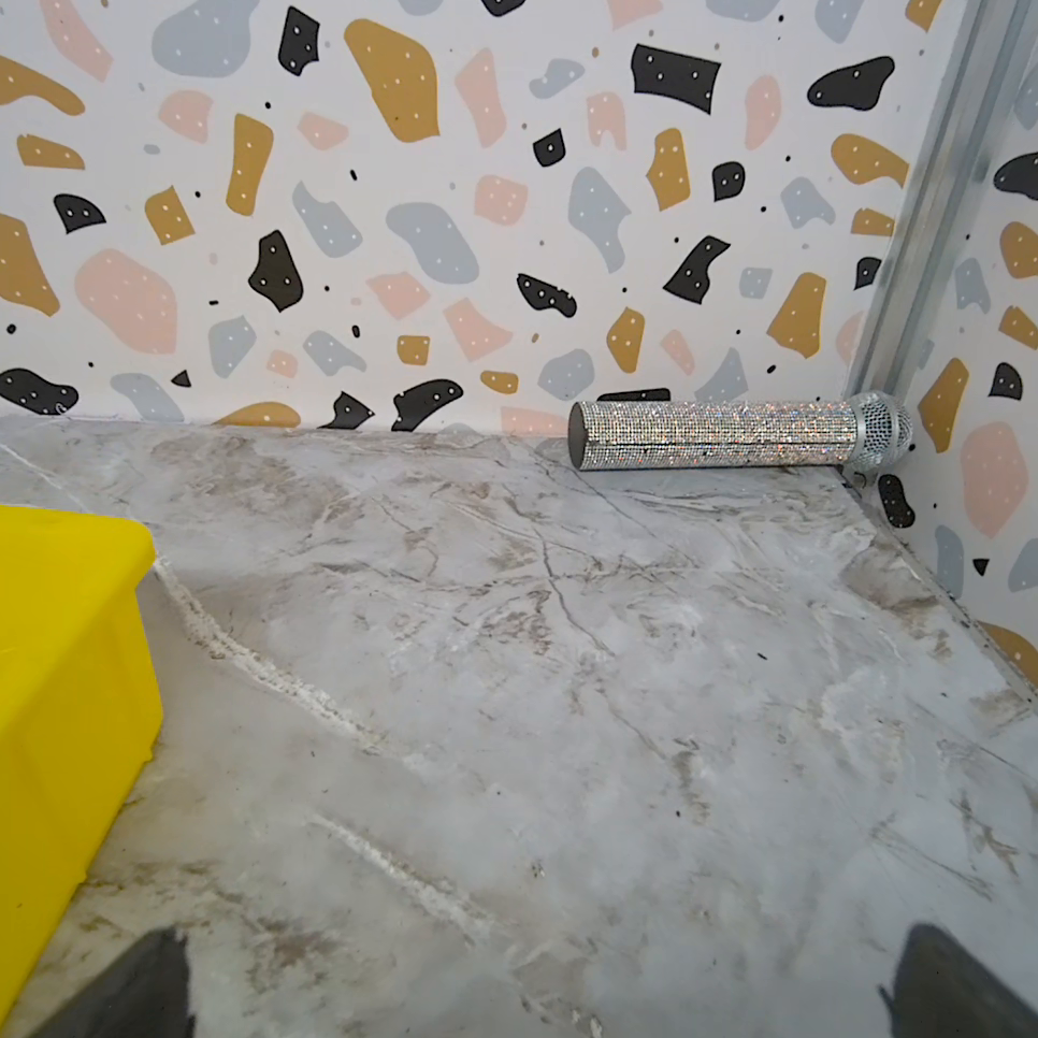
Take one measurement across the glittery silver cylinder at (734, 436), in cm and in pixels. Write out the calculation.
Physical size ≈ 22.6 cm
Opposite edges: (567, 436), (911, 436)
Apparent size = 911 - 567 = 344 px
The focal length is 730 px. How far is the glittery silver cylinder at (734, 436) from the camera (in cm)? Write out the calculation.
Depth = focal length · physical size / apparent size = 730 · 22.6 / 344 = 48.0 cm
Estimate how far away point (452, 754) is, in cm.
26.6
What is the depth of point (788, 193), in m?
0.46
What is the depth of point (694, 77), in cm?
42.6
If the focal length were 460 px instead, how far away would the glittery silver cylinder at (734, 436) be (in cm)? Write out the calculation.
Depth = focal length · physical size / apparent size = 460 · 22.6 / 344 = 30.2 cm
